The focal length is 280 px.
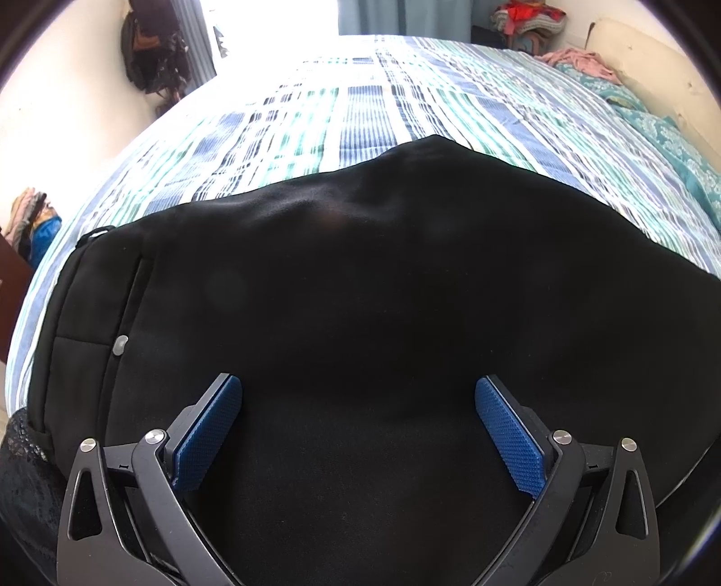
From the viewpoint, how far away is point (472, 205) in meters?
0.147

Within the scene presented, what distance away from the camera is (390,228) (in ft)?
0.452

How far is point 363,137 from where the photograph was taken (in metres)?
0.243

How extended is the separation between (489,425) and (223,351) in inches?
4.44

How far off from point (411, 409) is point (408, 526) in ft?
0.153

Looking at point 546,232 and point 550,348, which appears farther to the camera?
point 546,232

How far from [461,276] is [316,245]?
7.1 centimetres

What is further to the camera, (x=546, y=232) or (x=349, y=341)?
(x=546, y=232)

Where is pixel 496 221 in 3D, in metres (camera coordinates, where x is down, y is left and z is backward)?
(-0.045, -0.080, -0.142)

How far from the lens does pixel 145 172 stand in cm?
27.3

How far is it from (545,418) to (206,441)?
0.435 feet

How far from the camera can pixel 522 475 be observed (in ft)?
0.204

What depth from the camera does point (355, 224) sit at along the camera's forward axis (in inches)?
5.47

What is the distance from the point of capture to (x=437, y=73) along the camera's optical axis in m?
0.453

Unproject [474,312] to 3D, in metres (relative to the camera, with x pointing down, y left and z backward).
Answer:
(0.006, -0.051, -0.115)

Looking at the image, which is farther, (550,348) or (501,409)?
(550,348)

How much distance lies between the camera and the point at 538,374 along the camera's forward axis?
0.102m
